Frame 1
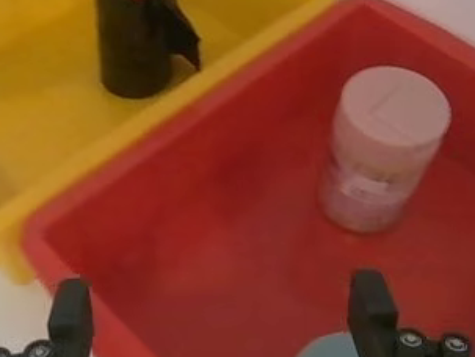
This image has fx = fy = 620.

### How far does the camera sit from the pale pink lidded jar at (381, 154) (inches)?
Approximately 11.0 in.

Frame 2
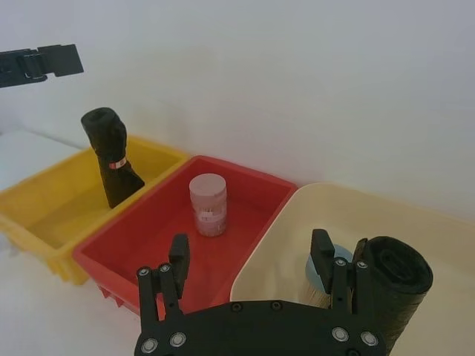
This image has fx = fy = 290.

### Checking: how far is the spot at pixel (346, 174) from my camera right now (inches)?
Approximately 15.6 in.

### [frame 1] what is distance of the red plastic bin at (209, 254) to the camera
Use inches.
Approximately 12.8 in.

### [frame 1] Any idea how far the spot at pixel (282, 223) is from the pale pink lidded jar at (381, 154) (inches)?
Approximately 3.1 in.

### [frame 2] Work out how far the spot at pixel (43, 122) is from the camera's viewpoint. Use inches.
Approximately 26.4 in.

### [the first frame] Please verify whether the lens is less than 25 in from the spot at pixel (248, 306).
Yes.

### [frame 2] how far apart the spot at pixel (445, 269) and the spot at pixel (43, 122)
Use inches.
Approximately 32.1 in.

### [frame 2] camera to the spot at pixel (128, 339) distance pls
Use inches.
Approximately 12.3 in.

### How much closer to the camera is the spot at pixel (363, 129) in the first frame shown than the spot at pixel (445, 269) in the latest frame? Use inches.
3.5 in.

